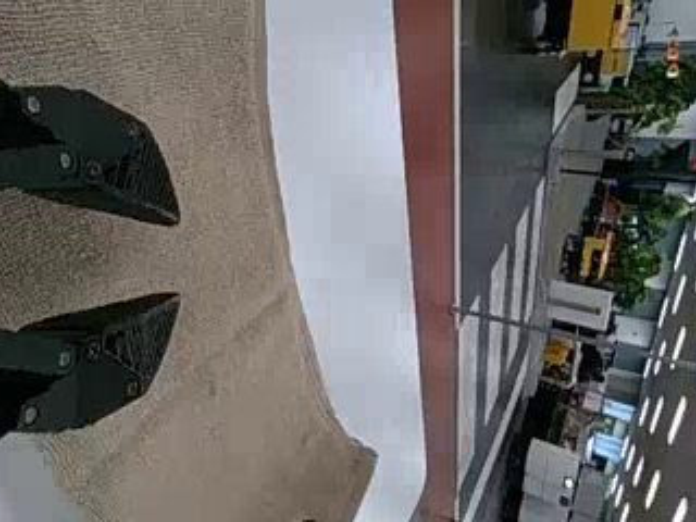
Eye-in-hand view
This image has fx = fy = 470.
what is distance of pixel (388,373) to the camera
(Unit: metres) 0.55
How far is pixel (396,307) to pixel (407,423), in metres? 0.20
camera to pixel (525,431) longer than camera to pixel (396,307)? yes
